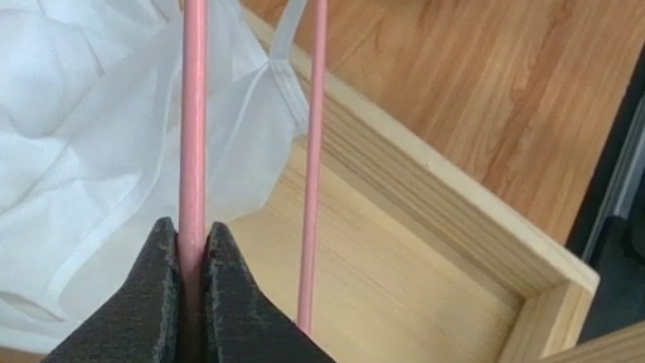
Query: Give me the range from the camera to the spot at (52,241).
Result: 37.6cm.
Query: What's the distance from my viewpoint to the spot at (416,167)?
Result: 49.6cm.
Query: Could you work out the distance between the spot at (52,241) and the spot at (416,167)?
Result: 22.1cm.
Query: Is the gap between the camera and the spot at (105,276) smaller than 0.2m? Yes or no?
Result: No.
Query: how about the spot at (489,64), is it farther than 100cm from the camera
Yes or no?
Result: No.
